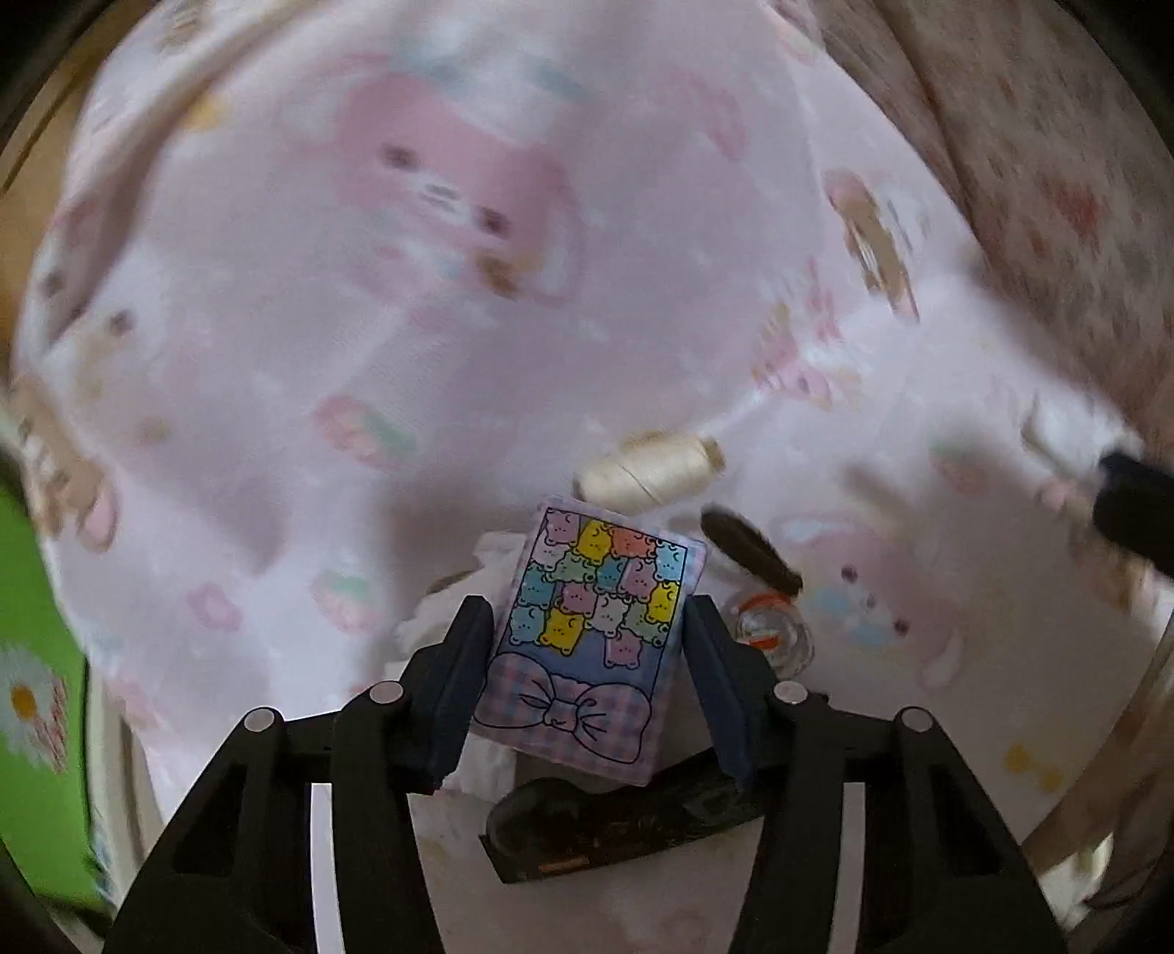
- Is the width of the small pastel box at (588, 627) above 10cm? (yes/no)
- no
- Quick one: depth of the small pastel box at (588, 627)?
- 11.0cm
